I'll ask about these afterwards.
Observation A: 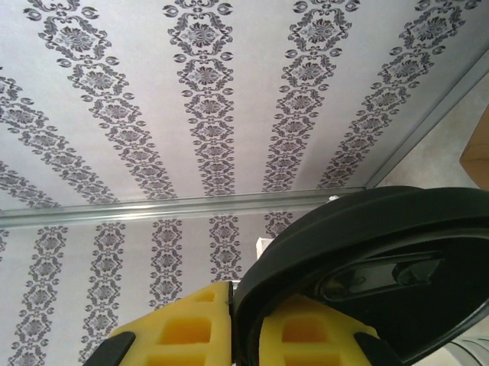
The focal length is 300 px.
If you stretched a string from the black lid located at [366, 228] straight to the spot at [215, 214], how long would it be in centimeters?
The black lid located at [366, 228] and the spot at [215, 214] sit about 68.7 cm from each other.
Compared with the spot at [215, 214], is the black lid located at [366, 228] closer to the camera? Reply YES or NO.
YES
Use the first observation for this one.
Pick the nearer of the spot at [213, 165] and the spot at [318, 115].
Of the spot at [213, 165] and the spot at [318, 115], nearest the camera position is the spot at [318, 115].
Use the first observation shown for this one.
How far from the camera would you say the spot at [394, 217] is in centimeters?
In camera coordinates, the spot at [394, 217] has a depth of 6.1 cm.
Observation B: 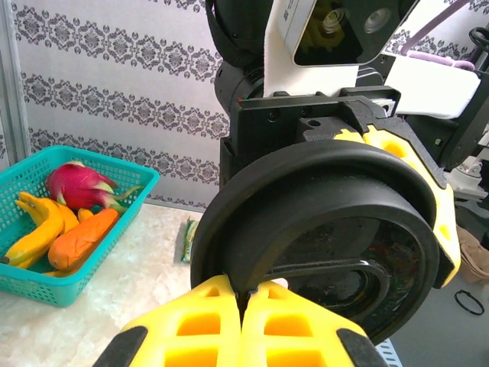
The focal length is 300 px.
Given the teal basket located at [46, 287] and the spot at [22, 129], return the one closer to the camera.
Weighing the teal basket located at [46, 287] against the spot at [22, 129] for camera distance, the nearer is the teal basket located at [46, 287].
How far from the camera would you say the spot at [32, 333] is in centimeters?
In camera coordinates, the spot at [32, 333] has a depth of 43.5 cm.
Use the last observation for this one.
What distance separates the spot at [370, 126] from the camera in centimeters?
In camera coordinates, the spot at [370, 126] has a depth of 13.5 cm.
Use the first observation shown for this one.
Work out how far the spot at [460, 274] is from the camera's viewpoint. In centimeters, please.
The estimated depth of the spot at [460, 274] from the camera is 9.9 cm.
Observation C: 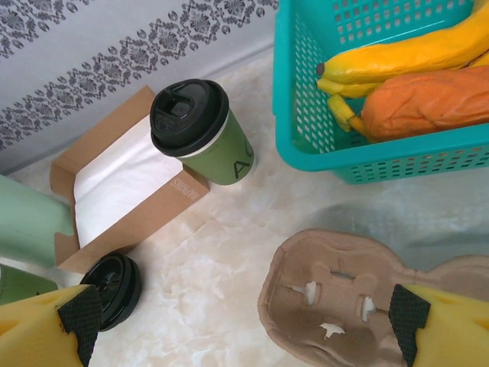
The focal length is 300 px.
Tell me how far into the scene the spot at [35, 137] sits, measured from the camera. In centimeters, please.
The spot at [35, 137] lies at roughly 64.0 cm from the camera.
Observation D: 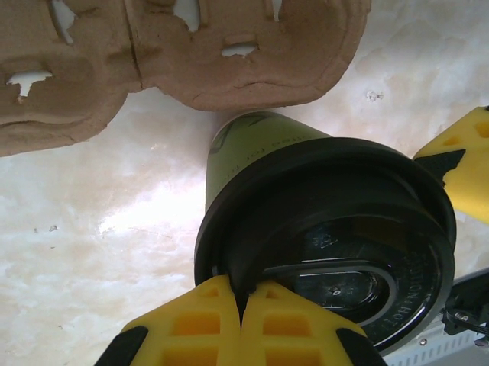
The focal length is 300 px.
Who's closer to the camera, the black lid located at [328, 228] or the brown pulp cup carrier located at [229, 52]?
The nearer to the camera, of the black lid located at [328, 228] and the brown pulp cup carrier located at [229, 52], is the black lid.
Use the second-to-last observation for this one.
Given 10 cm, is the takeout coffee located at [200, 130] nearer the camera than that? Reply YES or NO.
NO
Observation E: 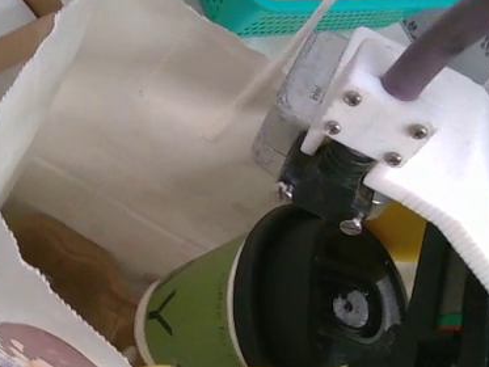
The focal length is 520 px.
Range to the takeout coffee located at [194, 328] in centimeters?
The range from the camera to the takeout coffee located at [194, 328] is 21.5 cm.
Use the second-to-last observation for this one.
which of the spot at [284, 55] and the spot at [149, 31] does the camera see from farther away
Between the spot at [284, 55] and the spot at [149, 31], the object deeper in the scene is the spot at [284, 55].
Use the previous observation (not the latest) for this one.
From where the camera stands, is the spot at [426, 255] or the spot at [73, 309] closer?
Of the spot at [426, 255] and the spot at [73, 309], the lower depth value goes to the spot at [426, 255].
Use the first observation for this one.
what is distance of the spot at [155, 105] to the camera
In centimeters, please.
From the lens, the spot at [155, 105] is about 43.1 cm away.
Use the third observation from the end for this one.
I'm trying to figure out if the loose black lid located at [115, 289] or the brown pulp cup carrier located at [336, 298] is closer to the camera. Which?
Between the loose black lid located at [115, 289] and the brown pulp cup carrier located at [336, 298], the one more in the foreground is the brown pulp cup carrier.
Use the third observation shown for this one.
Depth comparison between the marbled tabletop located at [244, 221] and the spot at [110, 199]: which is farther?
Checking the marbled tabletop located at [244, 221] against the spot at [110, 199], the farther from the camera turns out to be the spot at [110, 199].
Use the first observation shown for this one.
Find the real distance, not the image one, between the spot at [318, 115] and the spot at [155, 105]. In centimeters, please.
The spot at [318, 115] and the spot at [155, 105] are 25.0 cm apart.
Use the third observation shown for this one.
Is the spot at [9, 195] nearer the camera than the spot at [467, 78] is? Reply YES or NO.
NO
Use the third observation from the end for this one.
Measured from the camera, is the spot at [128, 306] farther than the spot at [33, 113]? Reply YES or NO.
NO
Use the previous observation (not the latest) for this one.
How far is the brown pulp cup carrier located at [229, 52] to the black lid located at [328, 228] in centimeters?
As the crow flies, the brown pulp cup carrier located at [229, 52] to the black lid located at [328, 228] is 12.9 cm.
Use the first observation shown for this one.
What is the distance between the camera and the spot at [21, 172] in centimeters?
By my estimate, the spot at [21, 172] is 56.5 cm from the camera.
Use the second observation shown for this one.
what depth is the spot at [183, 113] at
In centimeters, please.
The distance between the lens and the spot at [183, 113] is 72.3 cm.
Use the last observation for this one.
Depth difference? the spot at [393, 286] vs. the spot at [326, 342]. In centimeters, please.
Depth-wise, the spot at [393, 286] exceeds the spot at [326, 342] by 3.6 cm.
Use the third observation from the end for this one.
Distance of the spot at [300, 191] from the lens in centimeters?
The range from the camera to the spot at [300, 191] is 33.2 cm.
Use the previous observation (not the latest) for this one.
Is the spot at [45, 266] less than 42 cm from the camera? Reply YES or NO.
YES
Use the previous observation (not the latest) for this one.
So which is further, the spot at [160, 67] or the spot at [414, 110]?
Out of the spot at [160, 67] and the spot at [414, 110], the one further from the camera is the spot at [414, 110].
